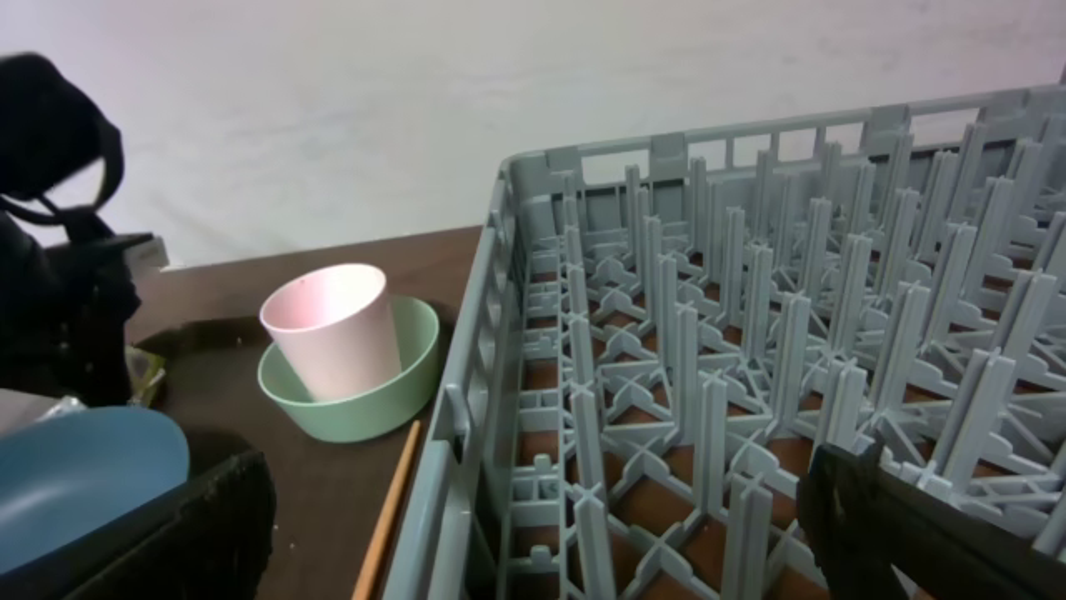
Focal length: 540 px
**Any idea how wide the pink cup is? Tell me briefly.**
About 6.3 cm across.

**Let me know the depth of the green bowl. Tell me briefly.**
Approximately 31.6 cm.

